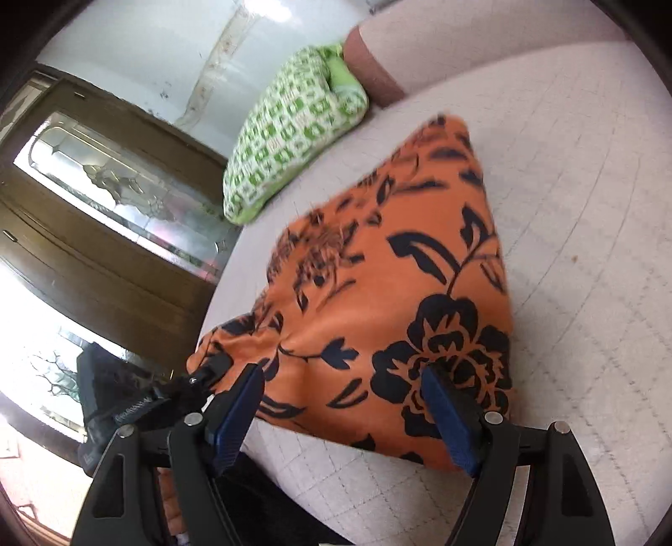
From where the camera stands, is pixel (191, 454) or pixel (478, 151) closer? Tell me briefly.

Pixel (191, 454), it seems.

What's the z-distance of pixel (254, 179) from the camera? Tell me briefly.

Close to 58.3 centimeters.

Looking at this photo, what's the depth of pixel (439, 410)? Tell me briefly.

Estimated at 8.5 centimeters.

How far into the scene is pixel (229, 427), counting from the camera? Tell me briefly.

About 7.1 centimeters.

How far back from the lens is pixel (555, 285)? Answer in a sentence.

That's 11.6 centimeters.

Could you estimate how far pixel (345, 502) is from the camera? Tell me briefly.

14.1 centimeters or so.

